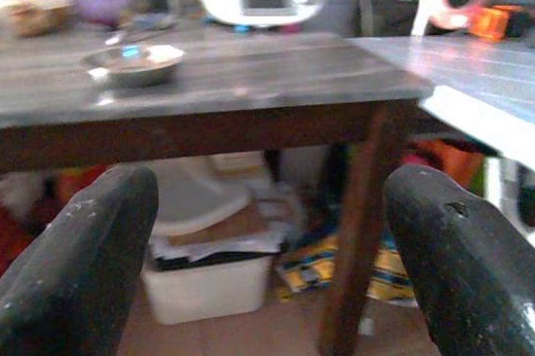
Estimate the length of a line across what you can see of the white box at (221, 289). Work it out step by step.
Physical size ≈ 29.6 cm
Edge pixels: (146, 291), (265, 289)
Size in the image = √((265 - 146)² + (291 - 289)²) = 119 px
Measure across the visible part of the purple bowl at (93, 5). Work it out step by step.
Physical size ≈ 10.6 cm
Edge pixels: (75, 5), (128, 5)
Size in the image = 128 - 75 = 53 px
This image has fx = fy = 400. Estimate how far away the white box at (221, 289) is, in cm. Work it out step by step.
Depth = focal length × physical size / size in the image = 400 × 29.6 / 119 = 99.5 cm
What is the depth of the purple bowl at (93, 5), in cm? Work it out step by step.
Depth = focal length × physical size / size in the image = 400 × 10.6 / 53 = 80.0 cm
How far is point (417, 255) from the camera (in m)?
0.082
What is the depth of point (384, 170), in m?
0.614
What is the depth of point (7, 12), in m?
0.733
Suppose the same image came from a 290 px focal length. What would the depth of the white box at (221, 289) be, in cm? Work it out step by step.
Depth = focal length × physical size / size in the image = 290 × 29.6 / 119 = 72.1 cm
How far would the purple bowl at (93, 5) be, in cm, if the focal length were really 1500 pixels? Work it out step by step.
Depth = focal length × physical size / size in the image = 1500 × 10.6 / 53 = 300.0 cm
